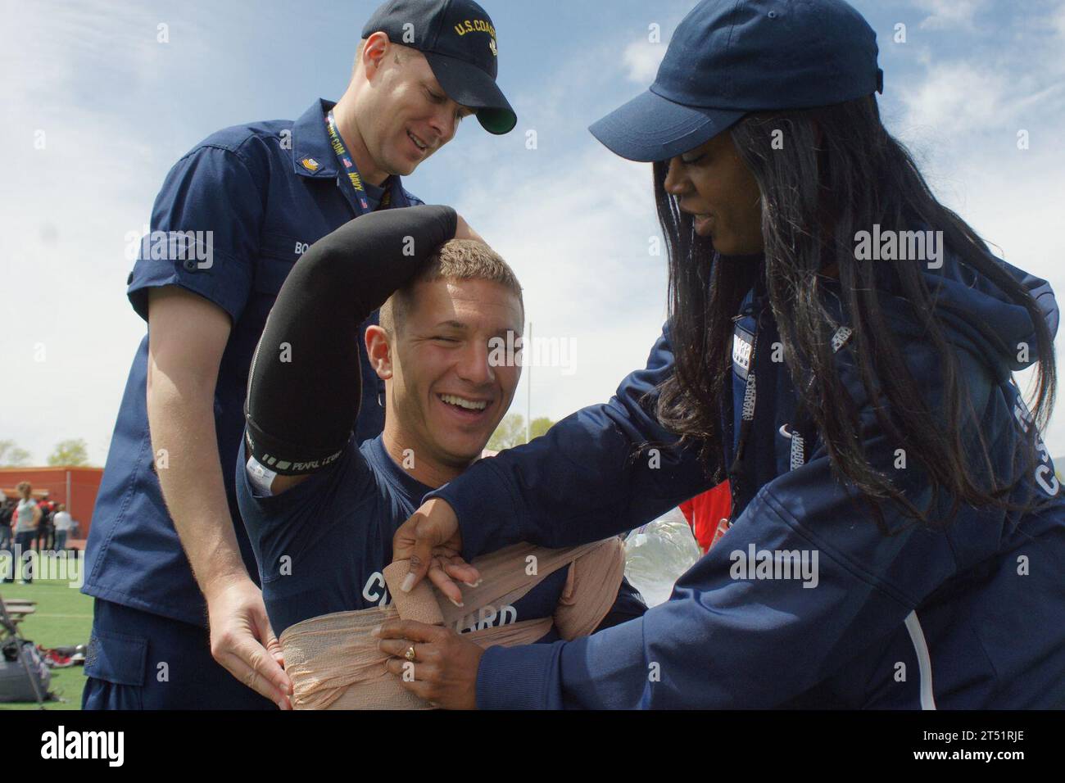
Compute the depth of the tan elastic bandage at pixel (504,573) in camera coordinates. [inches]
56.4
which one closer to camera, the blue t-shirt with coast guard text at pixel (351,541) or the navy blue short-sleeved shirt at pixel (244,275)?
blue t-shirt with coast guard text
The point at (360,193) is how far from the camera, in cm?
178.6
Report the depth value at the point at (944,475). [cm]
120.3
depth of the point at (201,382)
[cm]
153.1
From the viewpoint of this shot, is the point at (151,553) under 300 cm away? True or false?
true
